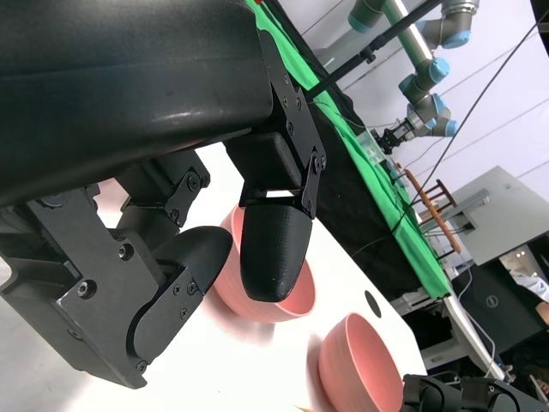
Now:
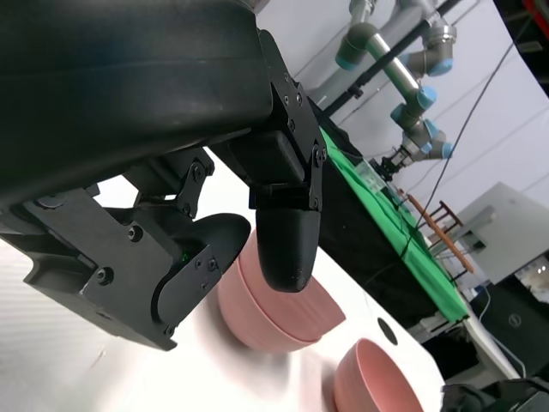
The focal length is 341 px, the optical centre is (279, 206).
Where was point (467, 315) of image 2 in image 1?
[449, 293]
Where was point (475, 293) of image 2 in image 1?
[457, 273]
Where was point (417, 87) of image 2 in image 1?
[430, 58]
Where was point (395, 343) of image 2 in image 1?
[380, 316]
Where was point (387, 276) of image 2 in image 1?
[376, 249]
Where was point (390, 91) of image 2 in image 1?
[401, 60]
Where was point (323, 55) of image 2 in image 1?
[336, 13]
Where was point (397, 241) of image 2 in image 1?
[390, 216]
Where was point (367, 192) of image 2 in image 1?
[366, 163]
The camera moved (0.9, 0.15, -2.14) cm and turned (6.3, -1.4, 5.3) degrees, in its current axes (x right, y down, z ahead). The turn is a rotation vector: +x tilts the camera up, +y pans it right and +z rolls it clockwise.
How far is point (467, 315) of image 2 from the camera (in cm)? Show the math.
Same point in image 1: (449, 293)
Lens distortion: small
With the camera's turn undone = (449, 293) rotated by (-6.3, 1.4, -5.3) degrees = (475, 318)
Shift in x = 475 − 467 = 8 px, too small to triangulate
Depth by eye ≈ 108.2 cm
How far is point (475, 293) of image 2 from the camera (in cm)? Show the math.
Same point in image 1: (457, 273)
Lens distortion: small
With the camera's turn undone = (457, 273) rotated by (-6.3, 1.4, -5.3) degrees = (480, 296)
Shift in x = 480 − 475 = 5 px, too small to triangulate
Depth by eye ≈ 147.0 cm
